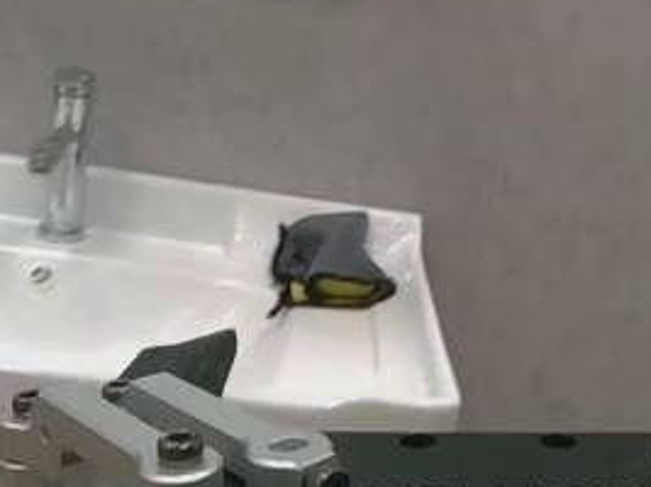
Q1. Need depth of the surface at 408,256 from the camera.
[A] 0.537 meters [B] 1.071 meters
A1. B

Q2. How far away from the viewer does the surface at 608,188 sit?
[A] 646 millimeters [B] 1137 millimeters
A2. B

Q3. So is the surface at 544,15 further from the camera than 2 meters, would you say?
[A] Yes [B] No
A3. B

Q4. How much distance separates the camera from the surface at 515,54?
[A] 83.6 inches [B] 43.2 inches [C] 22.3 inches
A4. B

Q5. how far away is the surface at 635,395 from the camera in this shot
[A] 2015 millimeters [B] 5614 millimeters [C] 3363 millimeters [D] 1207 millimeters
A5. D

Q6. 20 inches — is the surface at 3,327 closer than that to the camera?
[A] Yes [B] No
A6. B

